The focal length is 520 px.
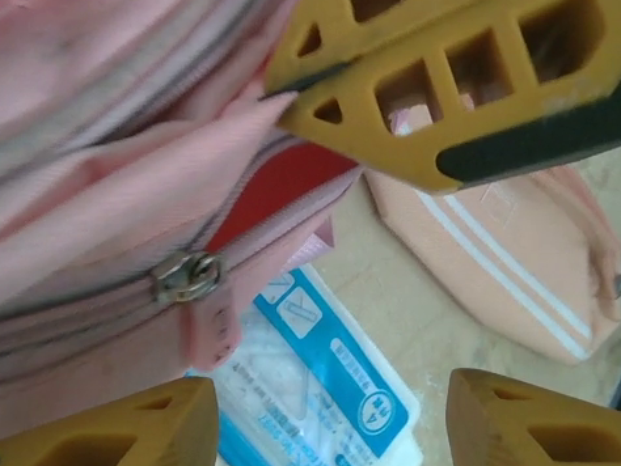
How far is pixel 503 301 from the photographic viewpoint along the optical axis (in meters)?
0.28

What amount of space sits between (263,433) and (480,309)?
138 mm

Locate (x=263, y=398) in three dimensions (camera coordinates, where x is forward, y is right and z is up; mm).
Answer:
(218, -19, -69)

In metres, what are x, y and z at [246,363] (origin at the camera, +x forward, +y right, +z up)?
(0.216, -0.026, -0.054)

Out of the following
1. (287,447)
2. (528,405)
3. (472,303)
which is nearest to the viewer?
(528,405)

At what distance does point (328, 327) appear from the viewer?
235 mm

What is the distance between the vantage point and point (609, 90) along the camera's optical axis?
0.216 ft

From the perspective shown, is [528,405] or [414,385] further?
[414,385]

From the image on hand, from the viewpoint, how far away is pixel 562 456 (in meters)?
0.07

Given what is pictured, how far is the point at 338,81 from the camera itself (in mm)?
82

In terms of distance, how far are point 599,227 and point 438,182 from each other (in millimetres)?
290

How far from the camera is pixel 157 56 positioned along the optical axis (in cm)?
9.1

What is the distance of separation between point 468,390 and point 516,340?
0.790ft

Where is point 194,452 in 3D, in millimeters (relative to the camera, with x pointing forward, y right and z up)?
(83, -18, -35)

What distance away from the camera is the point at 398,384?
0.25 metres

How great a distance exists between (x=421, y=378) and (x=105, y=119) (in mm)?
221

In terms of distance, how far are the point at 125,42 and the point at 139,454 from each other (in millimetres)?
67

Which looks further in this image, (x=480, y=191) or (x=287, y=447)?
(x=480, y=191)

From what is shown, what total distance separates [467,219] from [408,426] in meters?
0.11

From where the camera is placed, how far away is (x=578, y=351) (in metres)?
0.30

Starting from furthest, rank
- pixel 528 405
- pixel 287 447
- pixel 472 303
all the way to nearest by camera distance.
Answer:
pixel 472 303
pixel 287 447
pixel 528 405

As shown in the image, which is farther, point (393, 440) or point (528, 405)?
point (393, 440)

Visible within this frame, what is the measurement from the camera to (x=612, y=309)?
0.32m
